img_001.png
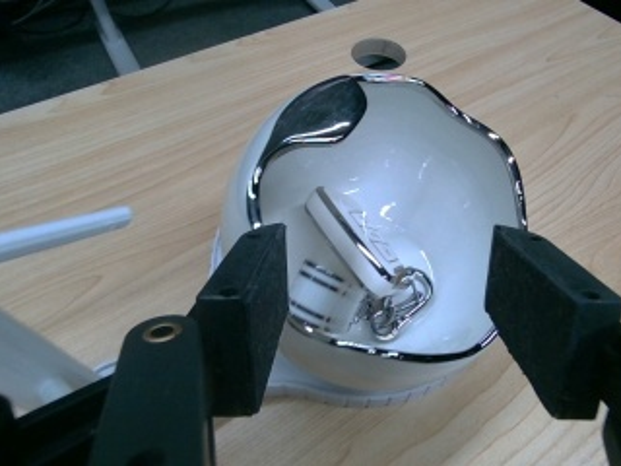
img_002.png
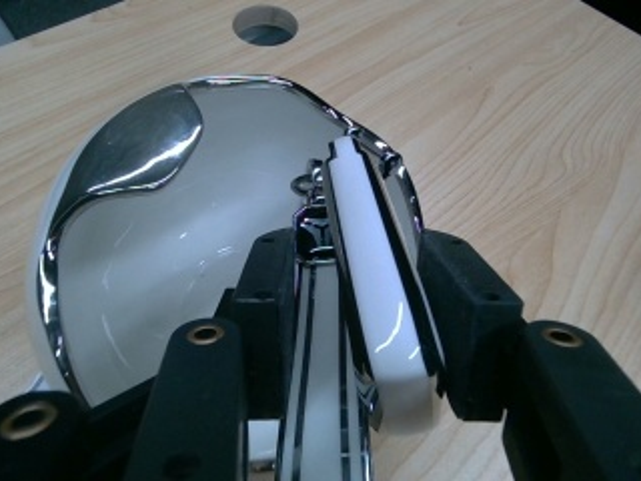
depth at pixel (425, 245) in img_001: 22.6 cm
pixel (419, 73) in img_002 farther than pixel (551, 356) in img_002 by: 25.4 cm
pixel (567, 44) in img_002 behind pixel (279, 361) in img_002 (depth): 27.6 cm
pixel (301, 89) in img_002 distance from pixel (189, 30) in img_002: 21.2 cm
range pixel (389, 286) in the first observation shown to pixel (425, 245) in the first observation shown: 5.2 cm
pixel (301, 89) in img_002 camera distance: 15.8 cm
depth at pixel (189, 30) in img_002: 32.1 cm
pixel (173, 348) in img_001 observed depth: 6.5 cm
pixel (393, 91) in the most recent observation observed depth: 30.8 cm
